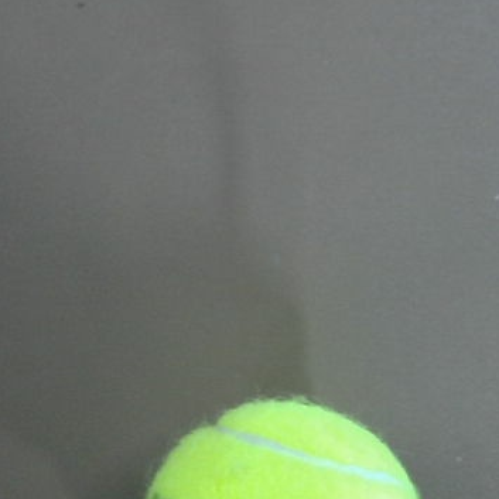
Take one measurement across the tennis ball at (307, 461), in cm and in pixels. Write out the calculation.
Physical size ~ 5.3 cm
Edges: (166, 461), (397, 461)
Apparent size = 397 - 166 = 231 px
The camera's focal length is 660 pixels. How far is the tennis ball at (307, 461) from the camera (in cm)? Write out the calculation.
Distance = focal length * physical size / apparent size = 660 * 5.3 / 231 = 15.1 cm
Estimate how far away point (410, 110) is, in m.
0.191
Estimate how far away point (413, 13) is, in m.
0.190
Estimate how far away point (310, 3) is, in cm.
18.9
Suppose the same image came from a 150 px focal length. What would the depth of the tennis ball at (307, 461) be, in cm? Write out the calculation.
Distance = focal length * physical size / apparent size = 150 * 5.3 / 231 = 3.4 cm
